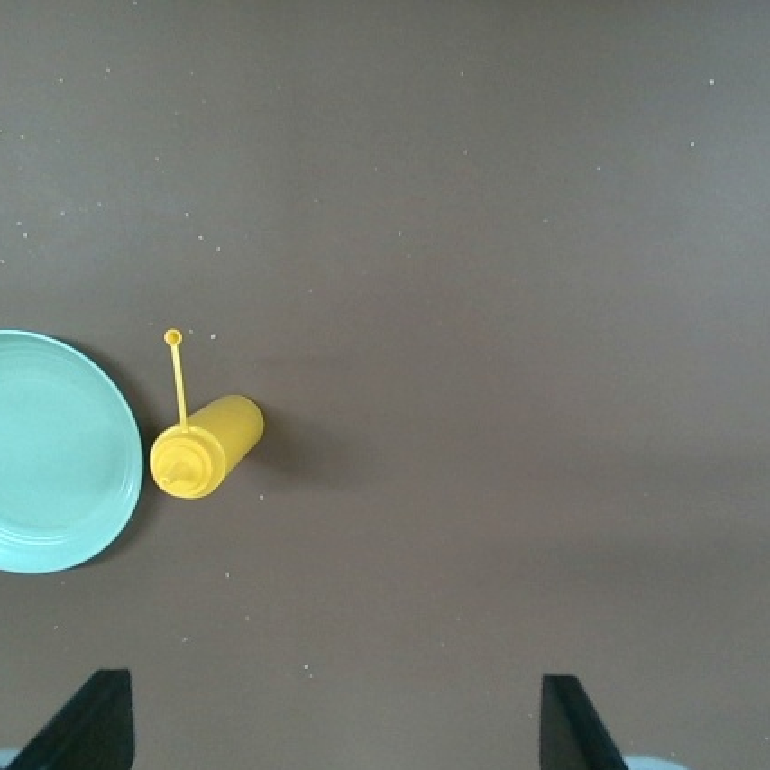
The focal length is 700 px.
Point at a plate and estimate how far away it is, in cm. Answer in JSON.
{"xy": [17, 433], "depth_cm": 56.8}
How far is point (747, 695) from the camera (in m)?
0.614
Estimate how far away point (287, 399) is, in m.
0.567
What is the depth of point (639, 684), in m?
0.613
